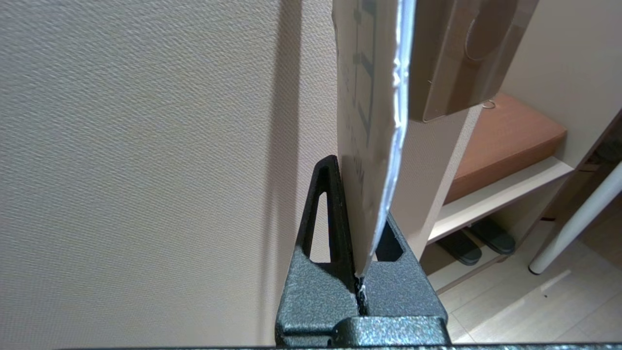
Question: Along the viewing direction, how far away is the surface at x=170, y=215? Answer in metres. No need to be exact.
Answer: 0.16 m from the camera.

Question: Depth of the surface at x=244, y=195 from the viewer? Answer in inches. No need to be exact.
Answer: It's about 7 in away.

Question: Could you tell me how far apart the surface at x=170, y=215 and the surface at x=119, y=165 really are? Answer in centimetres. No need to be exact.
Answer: Just about 4 cm.

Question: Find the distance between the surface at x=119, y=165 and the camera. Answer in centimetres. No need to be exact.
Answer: Looks like 13 cm.

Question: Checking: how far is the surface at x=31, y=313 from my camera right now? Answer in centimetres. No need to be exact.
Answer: About 15 cm.

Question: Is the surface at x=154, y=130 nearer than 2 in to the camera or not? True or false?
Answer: false

